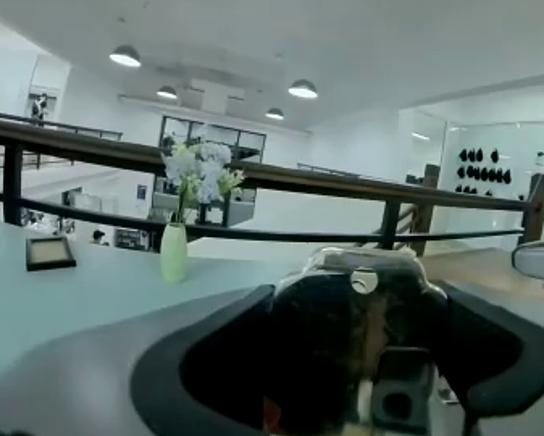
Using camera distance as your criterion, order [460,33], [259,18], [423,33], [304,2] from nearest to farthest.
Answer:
[460,33] < [423,33] < [304,2] < [259,18]

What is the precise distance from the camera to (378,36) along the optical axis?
2.965 meters

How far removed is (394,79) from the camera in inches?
112.78

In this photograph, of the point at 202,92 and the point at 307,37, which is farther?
the point at 202,92

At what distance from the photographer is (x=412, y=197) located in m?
0.884

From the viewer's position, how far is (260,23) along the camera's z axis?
320.8 centimetres

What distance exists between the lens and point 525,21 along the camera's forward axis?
3.085 ft

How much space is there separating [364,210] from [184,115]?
220.07 inches

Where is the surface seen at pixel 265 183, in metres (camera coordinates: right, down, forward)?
(-0.022, -0.105, 0.759)

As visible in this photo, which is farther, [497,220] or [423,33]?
[497,220]

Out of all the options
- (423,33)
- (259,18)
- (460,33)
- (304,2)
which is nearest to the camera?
(460,33)

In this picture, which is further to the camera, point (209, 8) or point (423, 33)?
point (209, 8)

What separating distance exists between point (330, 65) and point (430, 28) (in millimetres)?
2258

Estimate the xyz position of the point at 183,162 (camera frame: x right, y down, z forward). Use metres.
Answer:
(-0.162, -0.095, 0.444)

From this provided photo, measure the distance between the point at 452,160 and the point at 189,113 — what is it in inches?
245.47

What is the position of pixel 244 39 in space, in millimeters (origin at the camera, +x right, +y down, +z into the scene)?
(-660, -3038, 3673)

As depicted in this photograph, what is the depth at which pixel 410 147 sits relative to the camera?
125.67 inches

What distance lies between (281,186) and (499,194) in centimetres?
429.5

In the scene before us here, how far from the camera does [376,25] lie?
8.968 feet

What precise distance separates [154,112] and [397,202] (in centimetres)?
670.1

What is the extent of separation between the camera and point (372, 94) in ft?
11.162

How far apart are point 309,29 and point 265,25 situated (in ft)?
2.347

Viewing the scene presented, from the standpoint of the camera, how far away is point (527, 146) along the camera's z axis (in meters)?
2.362
